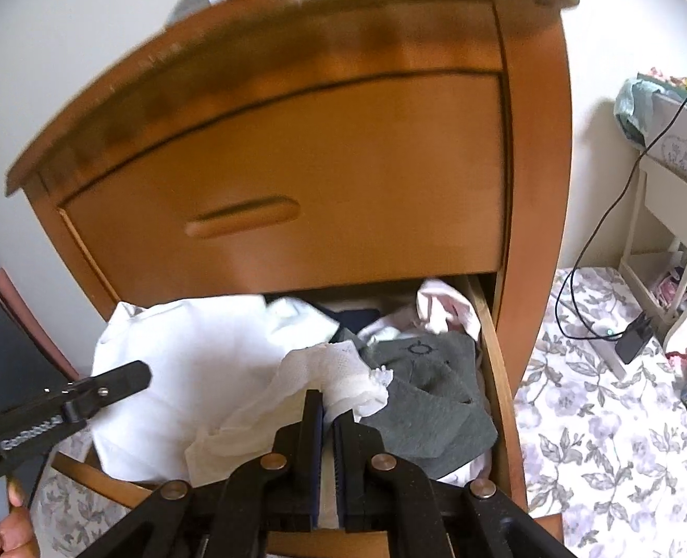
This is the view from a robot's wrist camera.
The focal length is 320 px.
The open wooden drawer near x=495, y=364 appears at a camera distance of 21.0 centimeters.
The lacy cloth near x=317, y=380 appears at a camera distance of 11.5 centimeters.
The spot at pixel x=424, y=110 appears at a camera distance of 16.9 centimeters.
The spot at pixel x=92, y=298 appears at a camera distance of 28.8 centimeters.
The spot at pixel x=401, y=323 appears at a camera distance of 31.0 centimeters.
The spot at pixel x=507, y=240 appears at a camera distance of 21.2 centimeters.
